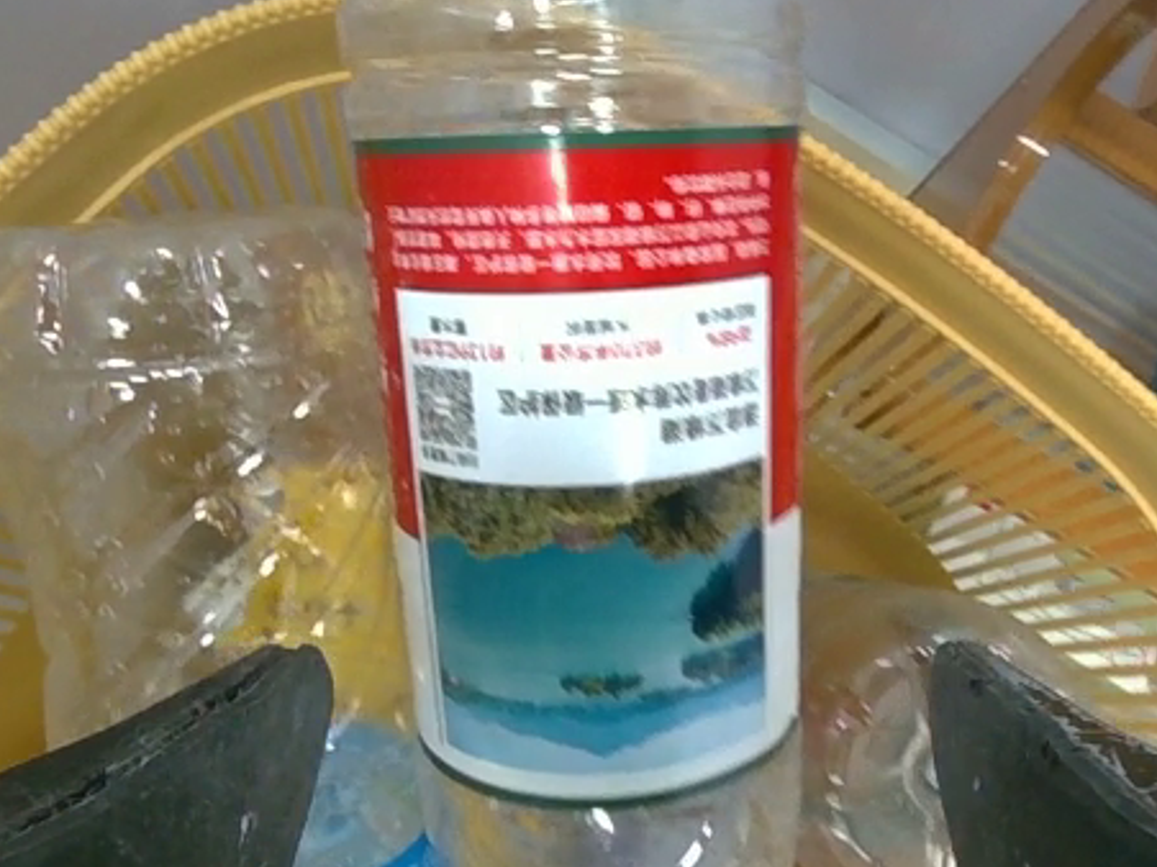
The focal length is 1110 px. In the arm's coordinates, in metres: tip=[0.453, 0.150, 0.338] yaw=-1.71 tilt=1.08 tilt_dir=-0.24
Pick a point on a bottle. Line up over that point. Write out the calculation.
Bottle: at (570, 11)
Where the gripper would land: (625, 662)
Offset right in the image ≈ -0.013 m
Offset up in the image ≈ 0.074 m
Image right, in the arm's axes = (cos(yaw), sin(yaw)) = (cos(-1.71), sin(-1.71)) = (-0.139, -0.990)
Image up, in the arm's axes = (-sin(yaw), cos(yaw)) = (0.990, -0.139)
Move = offset right × image right + offset up × image up = -0.013 × (-0.139, -0.990) + 0.074 × (0.990, -0.139) = (0.075, 0.003) m
Target = tip + move = (0.453, 0.150) + (0.075, 0.003) = (0.528, 0.153) m
Distance to move = √(0.075² + 0.003²) = 0.075 m
Lined up before moving (within 0.02 m)? 0.075 ≥ 0.02, so no
